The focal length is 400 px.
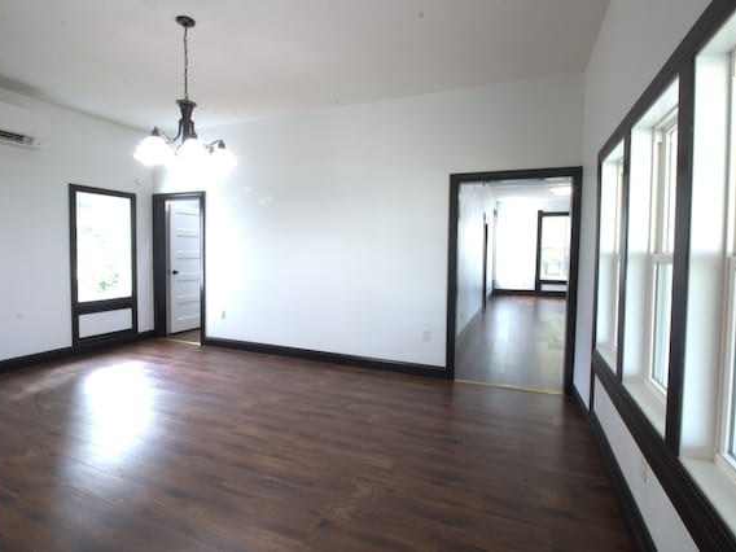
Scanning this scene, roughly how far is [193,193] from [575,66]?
4781 mm

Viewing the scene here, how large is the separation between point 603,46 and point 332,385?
362 centimetres

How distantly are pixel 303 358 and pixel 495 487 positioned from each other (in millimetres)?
3049

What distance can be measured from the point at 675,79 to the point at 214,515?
2.83 meters

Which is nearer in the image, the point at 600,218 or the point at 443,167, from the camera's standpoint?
the point at 600,218

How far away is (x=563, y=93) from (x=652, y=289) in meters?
2.40

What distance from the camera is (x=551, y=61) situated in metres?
3.48

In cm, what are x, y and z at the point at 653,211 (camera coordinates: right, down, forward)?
(153, -34, 217)

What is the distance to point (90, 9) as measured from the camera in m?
2.69

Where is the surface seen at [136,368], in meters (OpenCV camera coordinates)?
(-2.64, 1.06, 4.51)

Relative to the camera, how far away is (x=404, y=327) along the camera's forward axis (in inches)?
175

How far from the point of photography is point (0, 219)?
416 centimetres

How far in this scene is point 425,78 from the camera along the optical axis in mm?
3822

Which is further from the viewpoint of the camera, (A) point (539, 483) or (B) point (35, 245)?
(B) point (35, 245)

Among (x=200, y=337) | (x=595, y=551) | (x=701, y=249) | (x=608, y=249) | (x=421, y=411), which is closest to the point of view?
(x=701, y=249)

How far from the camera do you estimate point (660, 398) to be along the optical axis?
1.93 metres

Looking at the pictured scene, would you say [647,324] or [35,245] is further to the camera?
[35,245]

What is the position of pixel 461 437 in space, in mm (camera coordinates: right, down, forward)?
(695, 1196, 2970)

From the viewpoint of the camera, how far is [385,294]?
14.8 ft

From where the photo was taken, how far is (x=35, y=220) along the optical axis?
445 centimetres

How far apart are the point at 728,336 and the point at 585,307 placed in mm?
2239

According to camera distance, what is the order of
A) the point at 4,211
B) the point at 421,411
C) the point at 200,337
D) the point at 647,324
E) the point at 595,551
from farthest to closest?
the point at 200,337
the point at 4,211
the point at 421,411
the point at 647,324
the point at 595,551

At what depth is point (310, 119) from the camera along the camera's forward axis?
478 cm
